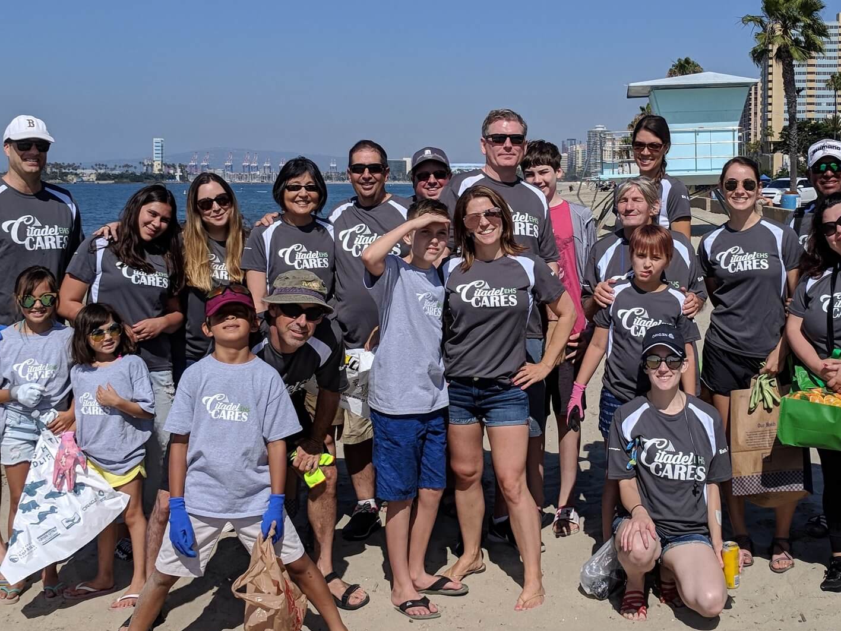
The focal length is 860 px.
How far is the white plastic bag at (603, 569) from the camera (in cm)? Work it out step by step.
Edges: (614, 542), (579, 588)
Actual size: about 31.1 cm
Size in pixels = sqrt((614 - 579)^2 + (588 - 542)^2) = 58 px
Distance from the camera = focal length * actual size / size in pixels = 860 * 31.1 / 58 = 461.1 cm
